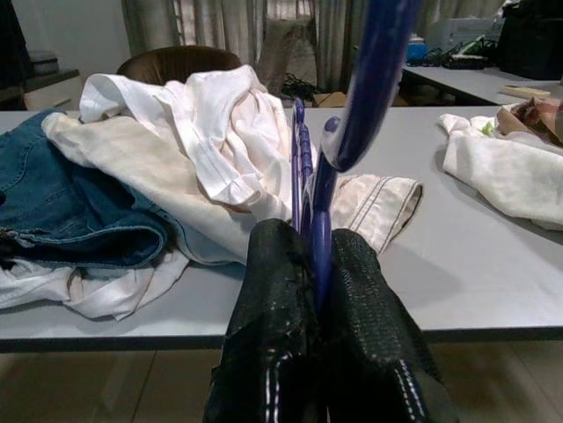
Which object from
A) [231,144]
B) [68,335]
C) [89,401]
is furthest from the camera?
[89,401]

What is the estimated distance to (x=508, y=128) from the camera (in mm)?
510

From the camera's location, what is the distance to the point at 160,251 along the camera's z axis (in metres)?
0.301

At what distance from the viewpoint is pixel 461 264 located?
335mm

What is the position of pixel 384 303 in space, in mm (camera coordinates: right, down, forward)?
(18, 17, 63)

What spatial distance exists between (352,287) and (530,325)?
0.941 feet

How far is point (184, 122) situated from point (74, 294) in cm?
18.5

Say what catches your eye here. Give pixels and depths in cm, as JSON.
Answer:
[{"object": "purple bar", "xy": [321, 221], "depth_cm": 8.0}]

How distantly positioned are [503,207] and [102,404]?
1.000 metres

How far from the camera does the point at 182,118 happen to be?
357 millimetres

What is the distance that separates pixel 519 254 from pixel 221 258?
29.3cm

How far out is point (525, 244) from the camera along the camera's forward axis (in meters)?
0.362

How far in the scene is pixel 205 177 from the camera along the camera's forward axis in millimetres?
301

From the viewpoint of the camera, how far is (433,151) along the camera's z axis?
1.935ft

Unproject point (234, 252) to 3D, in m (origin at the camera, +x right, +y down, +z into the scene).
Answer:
(-0.038, 0.034, 0.277)

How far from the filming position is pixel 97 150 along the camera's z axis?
0.993 ft

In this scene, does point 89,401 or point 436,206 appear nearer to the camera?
point 436,206
